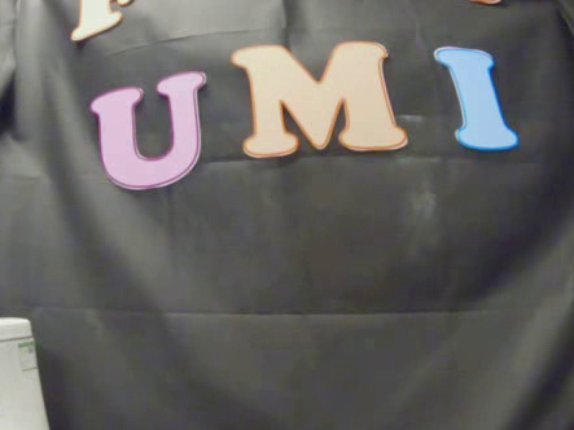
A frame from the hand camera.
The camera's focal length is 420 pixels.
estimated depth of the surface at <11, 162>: 97 cm.
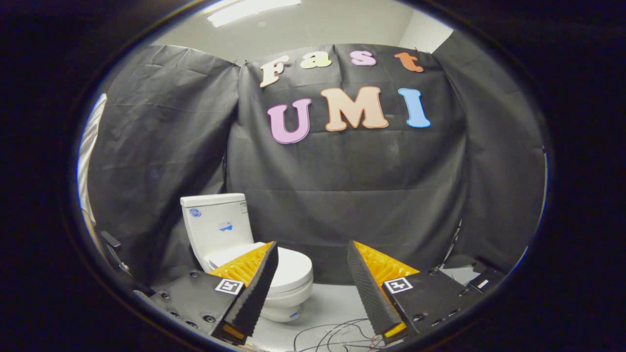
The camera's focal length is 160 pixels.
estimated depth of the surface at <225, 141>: 99 cm.
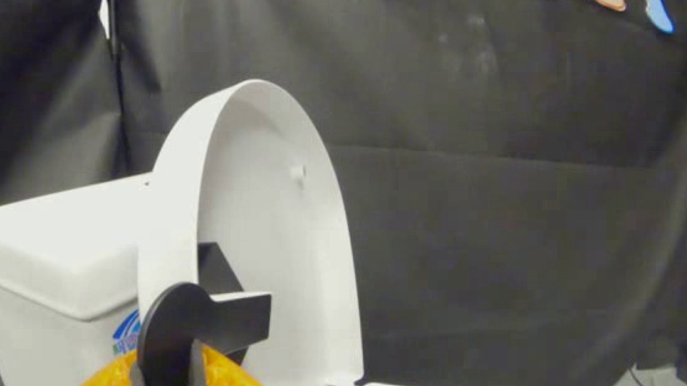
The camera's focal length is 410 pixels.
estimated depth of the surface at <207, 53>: 60 cm.
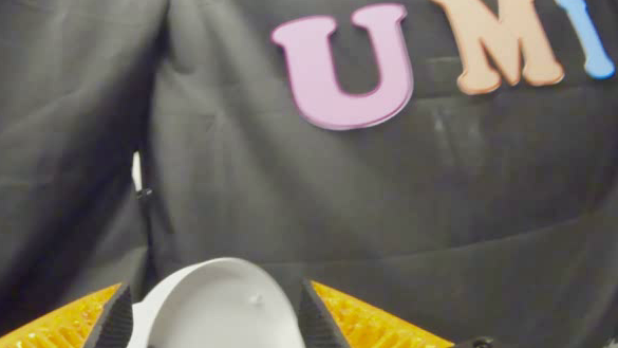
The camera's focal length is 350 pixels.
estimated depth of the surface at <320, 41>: 75 cm.
